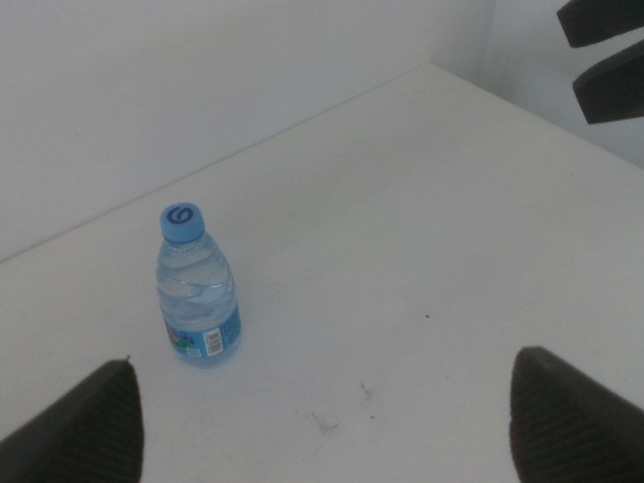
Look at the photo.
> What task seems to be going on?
The gripper may be about to pick up the bottle, though it isn't touching it yet.
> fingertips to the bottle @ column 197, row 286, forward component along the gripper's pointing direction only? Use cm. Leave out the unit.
33.4
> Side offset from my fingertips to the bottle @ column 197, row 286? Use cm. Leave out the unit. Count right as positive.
-9.0
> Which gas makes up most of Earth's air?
Nitrogen
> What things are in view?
A water bottle, a white surface, a pale wall and dark gripper parts
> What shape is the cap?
Round, like a short cylinder
